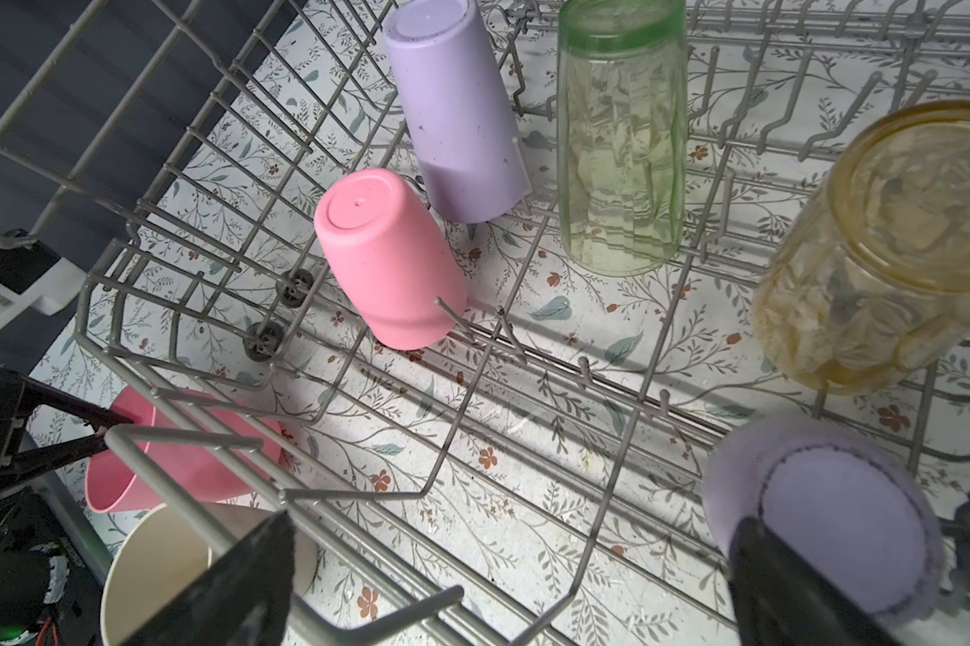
Input: From the tips of the fingers, how far forward along the approach axis is the lilac plastic tumbler at 460,117 (centimeters)? Roughly is fine.
Output: The forward offset of the lilac plastic tumbler at 460,117 from the gripper's fingertips along the gripper's axis is 24 cm.
Input: Distance between end-effector fingertips and the pink cup at 388,253 (centimeters)? Roughly is fine.
Output: The pink cup at 388,253 sits 19 cm from the gripper's fingertips.
Input: Please give the three-axis offset from the jaws to the beige cup at 162,558. (in centimeters) Roughly is fine.
Output: Reaching the beige cup at 162,558 means the fingers travel 23 cm to the left, 19 cm down and 12 cm forward.
Input: What left-right shift would put the TCP in line with the lilac plastic tumbler at 460,117 (centimeters)? Roughly is fine.
Output: With respect to the gripper tips, the lateral displacement of the lilac plastic tumbler at 460,117 is 4 cm to the left.
Input: Please tell me if, in the camera image, the end effector must shift up or down to be aimed at the lilac plastic tumbler at 460,117.
Output: In image space, the end effector points at the lilac plastic tumbler at 460,117 after moving up.
